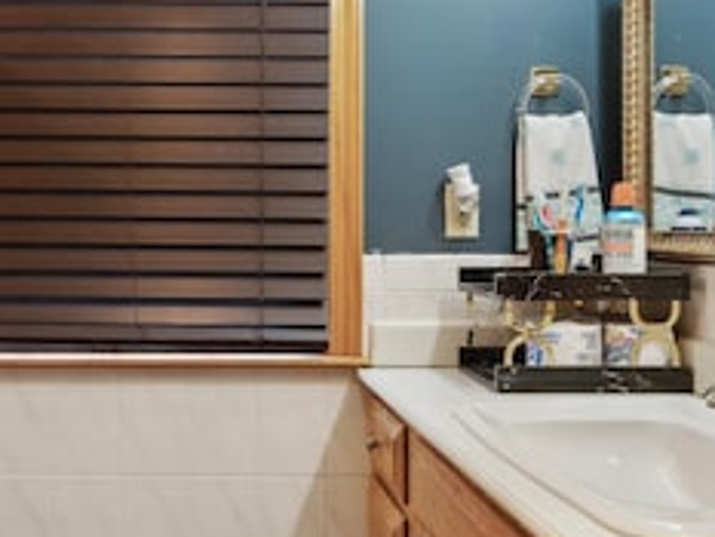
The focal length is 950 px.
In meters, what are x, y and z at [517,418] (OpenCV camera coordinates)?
(0.25, 0.25, 1.66)

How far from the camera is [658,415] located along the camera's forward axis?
173cm

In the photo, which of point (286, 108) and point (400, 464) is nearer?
point (400, 464)

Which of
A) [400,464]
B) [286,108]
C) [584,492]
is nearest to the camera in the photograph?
[584,492]

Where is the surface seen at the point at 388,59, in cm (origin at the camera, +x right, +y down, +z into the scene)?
(6, -50, 228)

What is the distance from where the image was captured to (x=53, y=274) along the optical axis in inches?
84.5

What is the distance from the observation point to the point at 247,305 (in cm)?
224

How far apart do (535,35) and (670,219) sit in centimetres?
55

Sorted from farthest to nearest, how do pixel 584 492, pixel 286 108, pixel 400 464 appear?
pixel 286 108 → pixel 400 464 → pixel 584 492

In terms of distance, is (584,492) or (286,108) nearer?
(584,492)

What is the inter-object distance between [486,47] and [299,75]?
453 millimetres

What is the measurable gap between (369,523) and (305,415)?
10.9 inches

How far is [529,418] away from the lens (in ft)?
5.48

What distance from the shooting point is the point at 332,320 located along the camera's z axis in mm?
2260

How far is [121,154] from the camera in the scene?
7.06ft

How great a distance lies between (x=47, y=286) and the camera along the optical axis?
2147 millimetres

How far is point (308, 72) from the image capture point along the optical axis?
2.23 meters

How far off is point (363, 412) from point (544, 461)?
0.97 meters

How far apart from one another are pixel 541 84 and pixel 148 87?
921 mm

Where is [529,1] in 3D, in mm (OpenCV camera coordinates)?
(393, -640, 2330)

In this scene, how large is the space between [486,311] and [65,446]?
3.36 ft

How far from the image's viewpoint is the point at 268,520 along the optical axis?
2.23 meters
